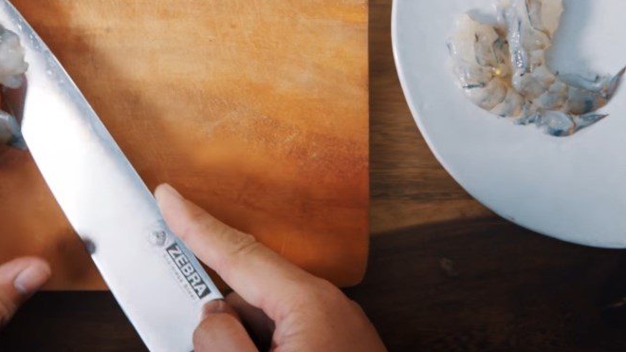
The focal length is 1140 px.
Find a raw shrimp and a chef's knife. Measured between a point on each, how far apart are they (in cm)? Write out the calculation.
Raw shrimp: at (524, 64), depth ≈ 49.4 cm
Chef's knife: at (103, 198), depth ≈ 49.0 cm
Difference across the image ≈ 19.1 cm
Depth difference = 49.4 - 49.0 = 0.4 cm
Distance = √(difference across the image² + depth difference²) = √(19.1² + 0.4²) = 19.1 cm
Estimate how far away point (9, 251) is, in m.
0.503
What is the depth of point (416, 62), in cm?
48.7
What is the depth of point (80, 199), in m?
0.491
